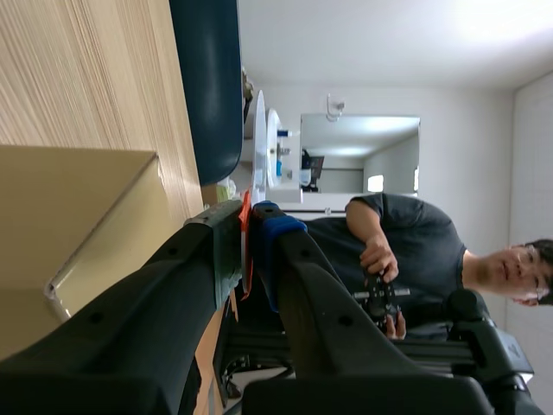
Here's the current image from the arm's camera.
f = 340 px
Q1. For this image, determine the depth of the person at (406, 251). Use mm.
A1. 1114 mm

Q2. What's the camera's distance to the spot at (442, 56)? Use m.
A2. 2.187 m

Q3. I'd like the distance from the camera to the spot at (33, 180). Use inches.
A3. 6.2 in

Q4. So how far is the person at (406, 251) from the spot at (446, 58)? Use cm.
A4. 169.6 cm

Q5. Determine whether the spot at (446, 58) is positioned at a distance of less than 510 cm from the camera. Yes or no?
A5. yes

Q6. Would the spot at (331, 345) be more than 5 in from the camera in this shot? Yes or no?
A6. no

